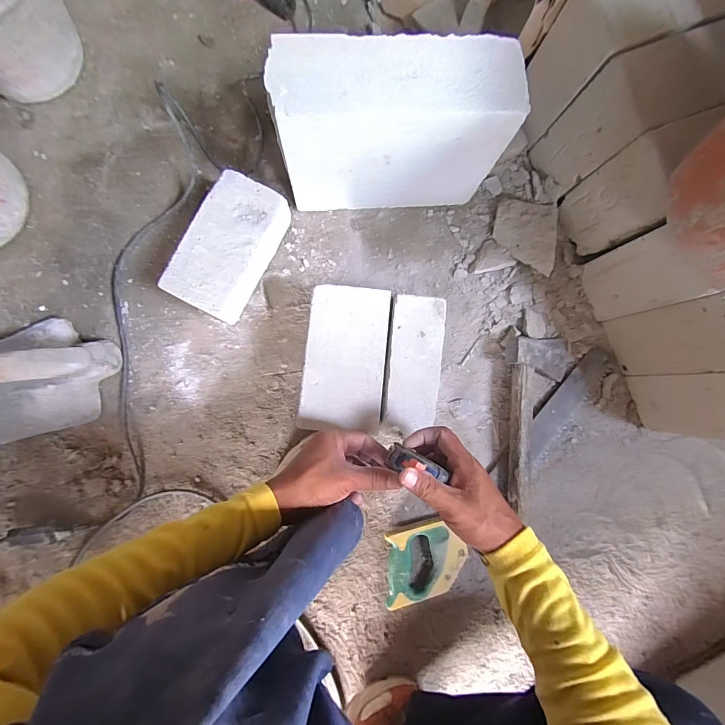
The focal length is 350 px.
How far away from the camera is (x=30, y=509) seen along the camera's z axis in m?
0.535

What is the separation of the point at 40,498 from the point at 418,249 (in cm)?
70.9

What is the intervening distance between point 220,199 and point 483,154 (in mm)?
373

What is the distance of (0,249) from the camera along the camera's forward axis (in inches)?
21.05

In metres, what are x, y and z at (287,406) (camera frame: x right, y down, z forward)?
(-0.120, 0.070, 0.565)

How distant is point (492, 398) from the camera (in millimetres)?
591

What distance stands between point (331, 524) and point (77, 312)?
51.8 cm

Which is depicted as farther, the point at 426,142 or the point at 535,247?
the point at 535,247

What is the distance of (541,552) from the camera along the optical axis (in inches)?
13.05

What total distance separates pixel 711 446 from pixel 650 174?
48.9cm

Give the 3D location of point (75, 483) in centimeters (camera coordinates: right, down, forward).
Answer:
(-43.4, 18.3, 53.3)

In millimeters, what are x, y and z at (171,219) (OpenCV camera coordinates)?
(-304, -229, 562)

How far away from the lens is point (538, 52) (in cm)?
51.9

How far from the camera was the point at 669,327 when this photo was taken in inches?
19.36

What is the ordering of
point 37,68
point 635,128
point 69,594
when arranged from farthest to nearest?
1. point 37,68
2. point 635,128
3. point 69,594

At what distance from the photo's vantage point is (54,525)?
0.523 meters

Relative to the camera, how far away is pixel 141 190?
0.561 metres

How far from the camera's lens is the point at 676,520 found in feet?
1.977

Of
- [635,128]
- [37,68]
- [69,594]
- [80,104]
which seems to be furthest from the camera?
[80,104]

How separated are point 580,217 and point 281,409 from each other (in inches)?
22.30

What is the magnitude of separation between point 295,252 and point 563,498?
0.605 m

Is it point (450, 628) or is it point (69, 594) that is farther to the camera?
point (450, 628)

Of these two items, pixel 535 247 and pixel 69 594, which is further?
pixel 535 247
